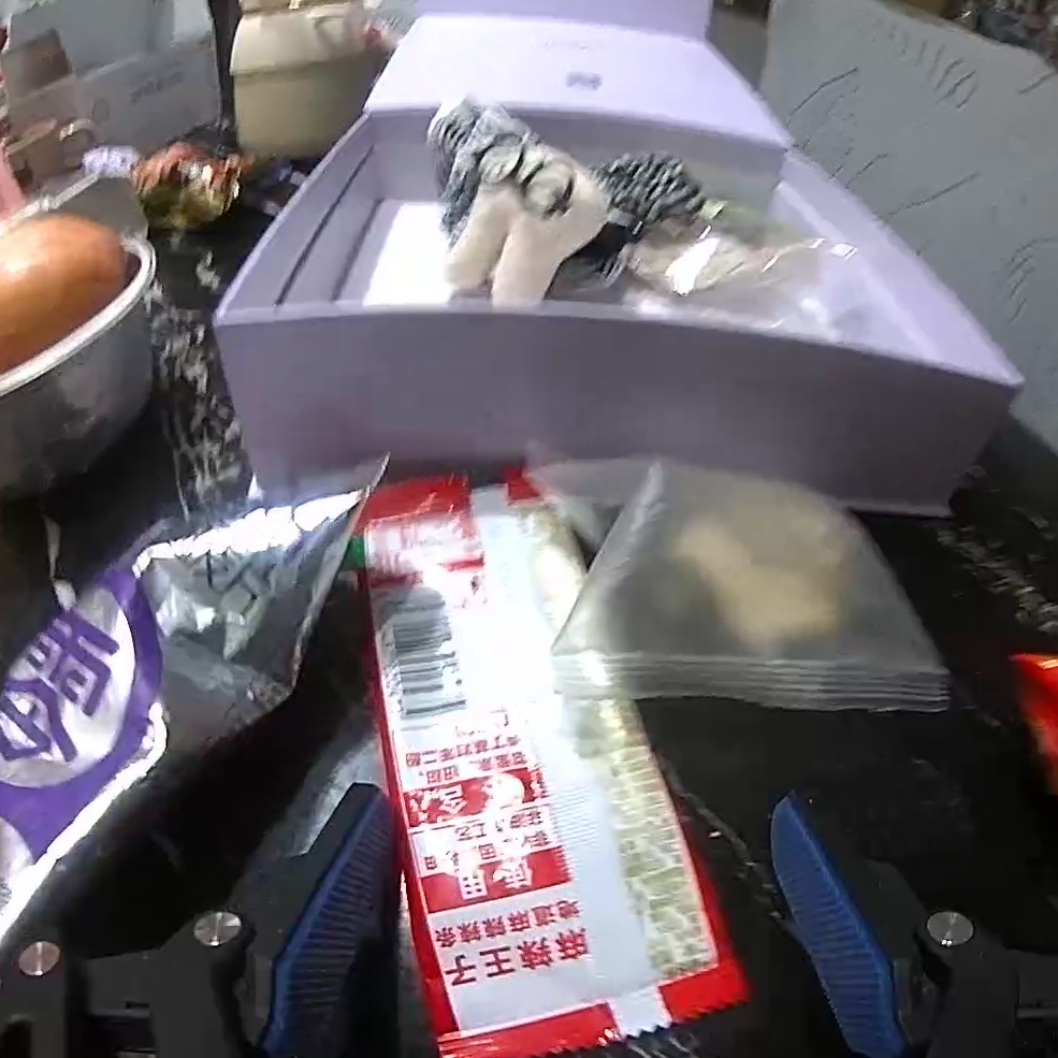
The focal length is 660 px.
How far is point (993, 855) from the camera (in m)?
0.137
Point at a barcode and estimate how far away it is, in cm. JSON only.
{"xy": [426, 682], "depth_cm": 13.6}
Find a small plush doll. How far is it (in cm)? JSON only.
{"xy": [522, 207], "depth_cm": 19.1}
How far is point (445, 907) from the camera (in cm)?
11.2
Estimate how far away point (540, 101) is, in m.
0.254
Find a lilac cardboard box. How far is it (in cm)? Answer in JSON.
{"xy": [354, 352], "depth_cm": 13.6}
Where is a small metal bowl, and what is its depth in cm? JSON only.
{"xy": [32, 425], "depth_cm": 13.1}
